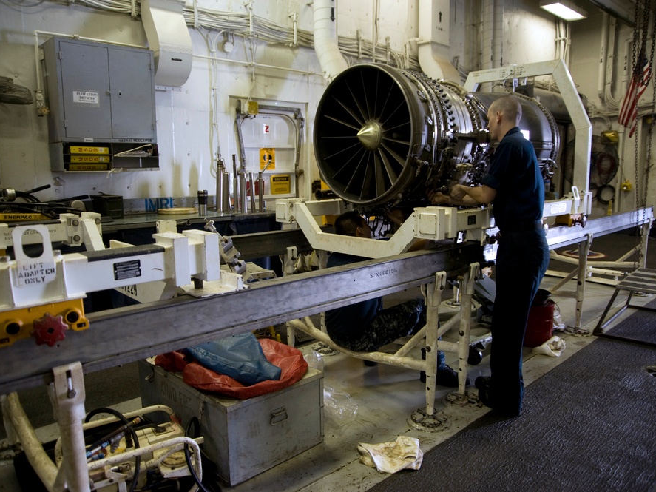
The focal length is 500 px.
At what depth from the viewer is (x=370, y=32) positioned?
19.9ft

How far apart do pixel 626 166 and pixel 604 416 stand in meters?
7.43

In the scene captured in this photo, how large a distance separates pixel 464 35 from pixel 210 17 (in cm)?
431

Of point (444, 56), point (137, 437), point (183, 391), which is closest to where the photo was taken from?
point (137, 437)

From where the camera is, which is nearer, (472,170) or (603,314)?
(472,170)

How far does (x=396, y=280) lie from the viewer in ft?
7.11

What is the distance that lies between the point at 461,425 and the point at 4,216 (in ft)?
9.05

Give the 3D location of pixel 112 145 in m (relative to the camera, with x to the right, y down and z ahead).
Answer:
(-1.71, -0.80, 3.97)

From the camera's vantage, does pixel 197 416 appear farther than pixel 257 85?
No

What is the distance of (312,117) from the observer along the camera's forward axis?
5689 mm

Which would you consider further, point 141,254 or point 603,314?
point 603,314

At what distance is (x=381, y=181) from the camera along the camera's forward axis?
264cm

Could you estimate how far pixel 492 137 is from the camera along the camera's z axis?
8.63 ft

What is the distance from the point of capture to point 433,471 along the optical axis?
82.9 inches

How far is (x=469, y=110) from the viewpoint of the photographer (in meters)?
2.76

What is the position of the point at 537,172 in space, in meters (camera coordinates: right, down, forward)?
(1.02, -0.36, 2.43)

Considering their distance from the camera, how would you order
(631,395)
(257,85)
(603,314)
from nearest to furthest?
(631,395)
(603,314)
(257,85)

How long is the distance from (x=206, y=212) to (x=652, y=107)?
24.4 ft

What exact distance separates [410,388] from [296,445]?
940 mm

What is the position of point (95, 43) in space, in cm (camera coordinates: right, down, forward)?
(-176, -153, 377)

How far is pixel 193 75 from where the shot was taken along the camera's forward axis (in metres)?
4.75

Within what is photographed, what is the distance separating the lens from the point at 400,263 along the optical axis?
7.14ft

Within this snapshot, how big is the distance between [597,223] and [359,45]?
354cm
